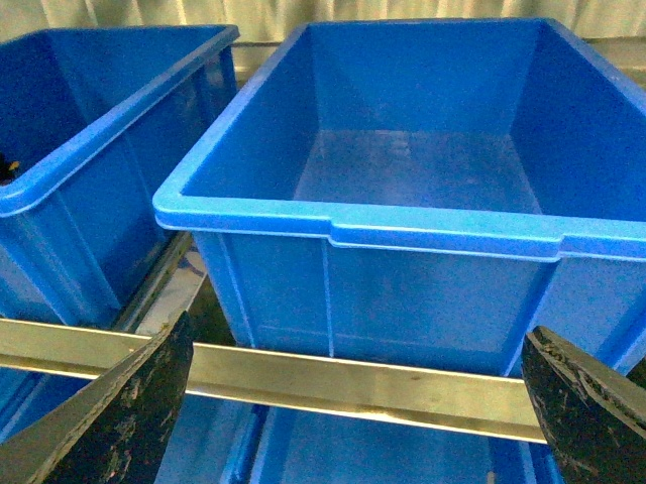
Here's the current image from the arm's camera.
How far is the silver bar near [333, 378] from the surface at [34, 250]? No need to be exact. Tell me briefly.
Around 26 centimetres, point to point.
Using depth, how far is the surface at [437, 313] from the surface at [452, 401]? No need to be exact. Answer in a sentence.
My estimate is 9 centimetres.
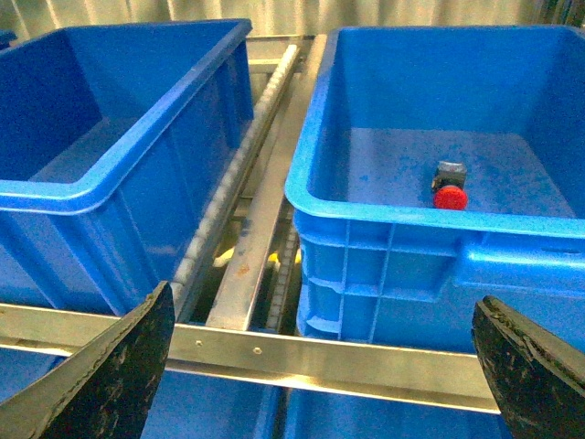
How far is the surface at [494, 380] from the red button near [450, 197]? No need to be exact. Tell me briefly.
Around 39 centimetres, point to point.
Using depth, how far is the surface at [139, 172] from the surface at [257, 200]? No need to be exact. Answer in a sentence.
My estimate is 20 centimetres.
